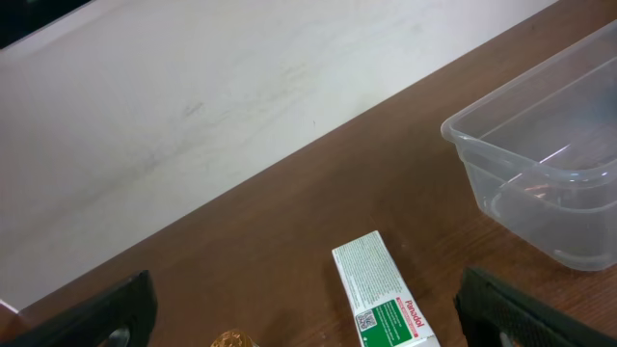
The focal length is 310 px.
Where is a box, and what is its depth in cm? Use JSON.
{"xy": [390, 321], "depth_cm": 22.9}
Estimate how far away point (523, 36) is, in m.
0.595
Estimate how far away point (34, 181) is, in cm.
54.8
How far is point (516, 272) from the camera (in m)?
0.246
